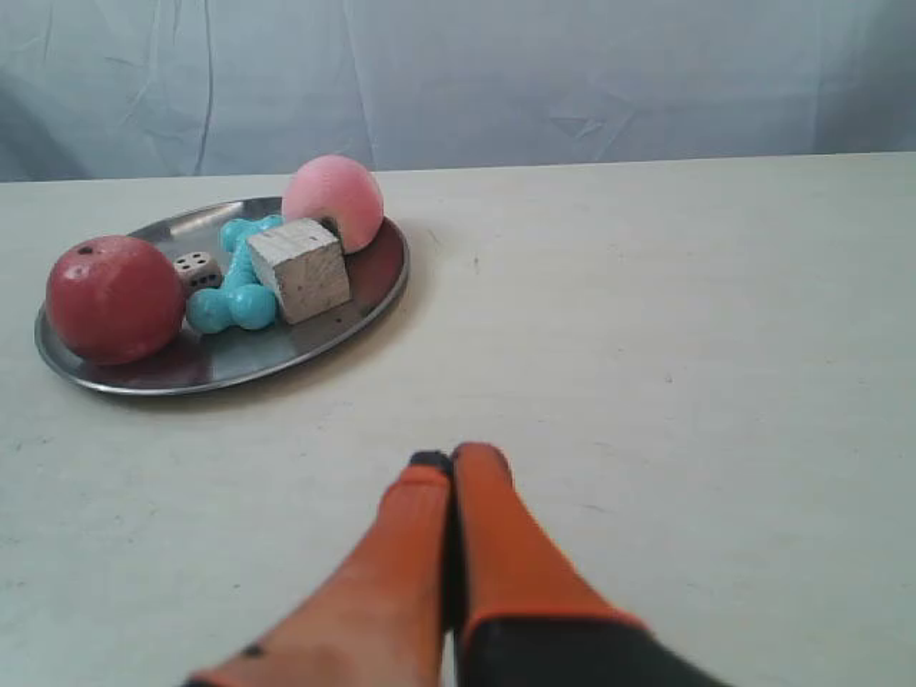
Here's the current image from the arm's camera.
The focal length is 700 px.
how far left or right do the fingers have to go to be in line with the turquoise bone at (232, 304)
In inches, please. left 5.8 inches
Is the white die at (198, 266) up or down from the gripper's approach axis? down
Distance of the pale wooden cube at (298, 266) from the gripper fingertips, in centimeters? 37.0 centimeters
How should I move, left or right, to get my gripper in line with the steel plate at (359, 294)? left
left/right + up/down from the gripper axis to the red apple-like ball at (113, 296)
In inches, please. left 8.0 inches and down 2.7 inches
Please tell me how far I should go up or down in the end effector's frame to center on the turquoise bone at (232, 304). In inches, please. down 3.5 inches
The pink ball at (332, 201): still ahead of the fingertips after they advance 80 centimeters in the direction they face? no
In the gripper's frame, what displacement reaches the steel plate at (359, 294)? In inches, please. left 2.6 inches, down 3.7 inches and forward 15.1 inches
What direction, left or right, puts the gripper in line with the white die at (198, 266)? left
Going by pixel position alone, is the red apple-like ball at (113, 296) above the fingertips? yes
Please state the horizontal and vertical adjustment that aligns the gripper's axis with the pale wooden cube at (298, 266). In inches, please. left 4.0 inches and down 2.5 inches
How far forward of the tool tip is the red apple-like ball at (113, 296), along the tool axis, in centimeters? 30.8 centimeters
